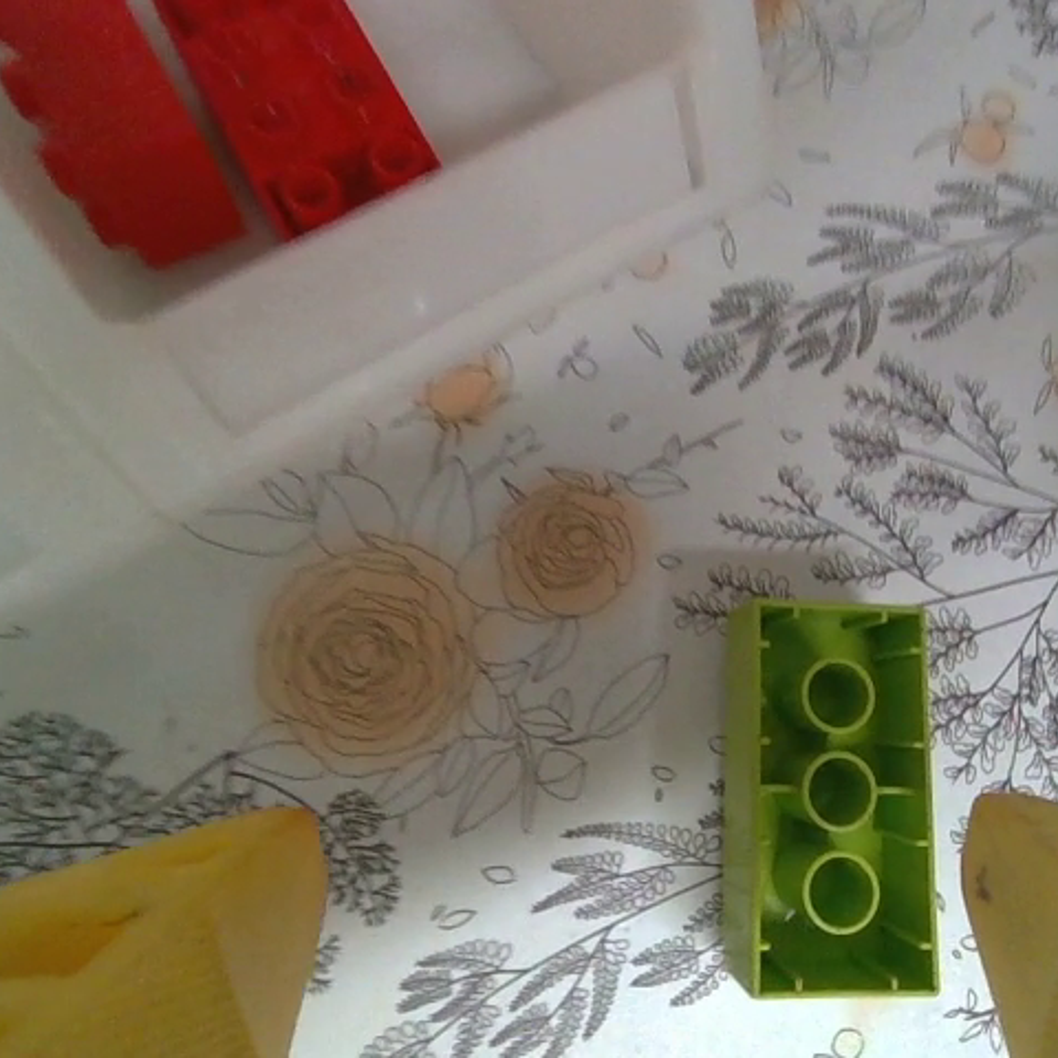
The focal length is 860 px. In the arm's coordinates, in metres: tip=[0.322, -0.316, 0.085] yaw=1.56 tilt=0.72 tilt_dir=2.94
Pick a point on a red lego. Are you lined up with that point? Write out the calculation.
Red lego: pixel (322, 133)
Where the gripper would land if lowered straight down: (580, 809)
Gap right in the image ≈ -0.049 m
Gap up in the image ≈ 0.118 m
Image right, in the arm's axes = (cos(yaw), sin(yaw)) = (cos(1.56), sin(1.56)) = (0.011, 1.000)
Image up, in the arm's axes = (-sin(yaw), cos(yaw)) = (-1.000, 0.011)
Move = gap right * image right + gap up * image up = -0.049 * (0.011, 1.000) + 0.118 * (-1.000, 0.011) = (-0.119, -0.048) m
Target = tip + move = (0.322, -0.316) + (-0.119, -0.048) = (0.203, -0.364) m
Distance to move = sqrt((-0.119)^2 + (-0.048)^2) = 0.128 m
Lined up (within 0.02 m)? 0.128 >= 0.02, so no
